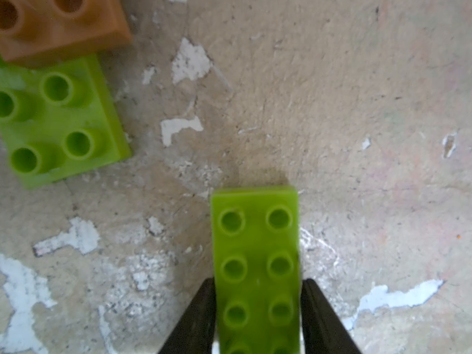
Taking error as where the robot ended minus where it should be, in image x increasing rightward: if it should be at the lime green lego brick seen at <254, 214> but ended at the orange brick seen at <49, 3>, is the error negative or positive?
negative

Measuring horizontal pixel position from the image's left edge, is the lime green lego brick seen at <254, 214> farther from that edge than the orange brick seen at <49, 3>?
yes

